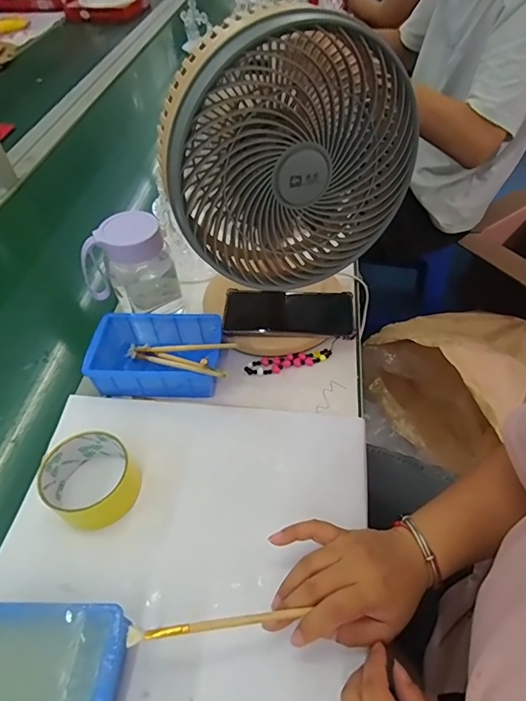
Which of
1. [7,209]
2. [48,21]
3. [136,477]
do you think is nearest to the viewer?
[136,477]

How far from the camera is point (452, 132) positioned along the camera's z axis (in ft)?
2.615

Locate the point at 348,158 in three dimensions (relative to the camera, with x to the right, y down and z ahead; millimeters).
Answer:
(77, -170, 395)

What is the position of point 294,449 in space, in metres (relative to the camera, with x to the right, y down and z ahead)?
(0.036, 0.109, 0.484)

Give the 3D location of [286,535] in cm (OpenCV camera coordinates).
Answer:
(2.0, 15.5, 36.7)

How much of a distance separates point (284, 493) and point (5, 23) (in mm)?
1974

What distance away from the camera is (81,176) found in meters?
1.040

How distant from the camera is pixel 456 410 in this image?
3.280ft

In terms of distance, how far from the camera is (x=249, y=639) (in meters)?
0.361

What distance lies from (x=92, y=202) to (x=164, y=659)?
0.955m

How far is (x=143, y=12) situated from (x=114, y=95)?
104.9 centimetres

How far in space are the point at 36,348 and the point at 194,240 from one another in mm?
615

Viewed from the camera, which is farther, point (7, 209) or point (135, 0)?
point (135, 0)

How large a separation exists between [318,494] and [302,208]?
0.288 metres

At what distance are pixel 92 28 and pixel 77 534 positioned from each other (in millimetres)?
2045

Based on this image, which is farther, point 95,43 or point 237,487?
point 95,43

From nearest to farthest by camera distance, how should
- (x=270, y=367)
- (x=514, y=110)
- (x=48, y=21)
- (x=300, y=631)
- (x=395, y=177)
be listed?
(x=300, y=631), (x=395, y=177), (x=270, y=367), (x=514, y=110), (x=48, y=21)

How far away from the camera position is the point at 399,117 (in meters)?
0.375

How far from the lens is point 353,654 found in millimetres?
343

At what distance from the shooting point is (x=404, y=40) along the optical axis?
3.719 feet

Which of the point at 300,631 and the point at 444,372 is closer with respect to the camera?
the point at 300,631

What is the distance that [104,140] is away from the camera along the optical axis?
1.105m

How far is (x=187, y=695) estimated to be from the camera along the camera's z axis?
343 millimetres
